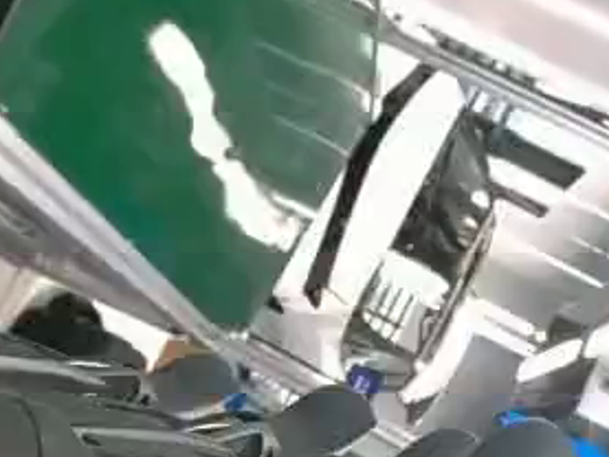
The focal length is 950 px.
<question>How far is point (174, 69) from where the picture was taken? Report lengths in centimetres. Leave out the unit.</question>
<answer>112.3</answer>
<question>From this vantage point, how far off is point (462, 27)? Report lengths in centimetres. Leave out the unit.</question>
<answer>409.3</answer>
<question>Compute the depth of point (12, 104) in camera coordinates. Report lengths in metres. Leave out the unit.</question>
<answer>0.838</answer>
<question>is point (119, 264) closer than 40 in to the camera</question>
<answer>no</answer>
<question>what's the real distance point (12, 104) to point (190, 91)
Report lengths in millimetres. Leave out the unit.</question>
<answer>380</answer>
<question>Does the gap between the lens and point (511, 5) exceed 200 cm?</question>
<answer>yes</answer>
